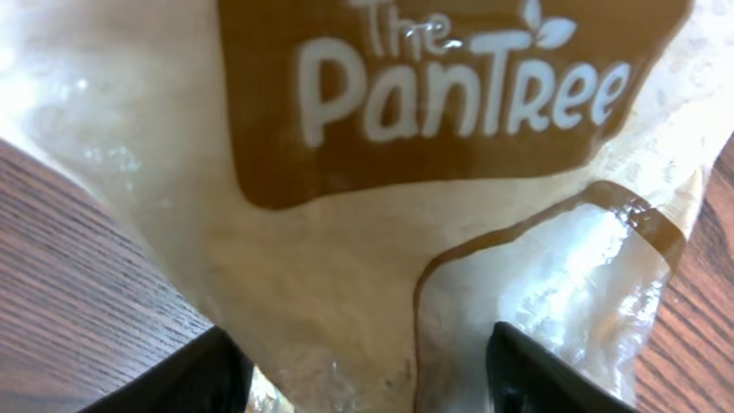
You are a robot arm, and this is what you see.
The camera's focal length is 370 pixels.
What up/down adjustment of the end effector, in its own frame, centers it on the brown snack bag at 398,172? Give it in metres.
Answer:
up 0.042 meters
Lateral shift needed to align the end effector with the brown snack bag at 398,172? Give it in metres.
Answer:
right 0.008 meters
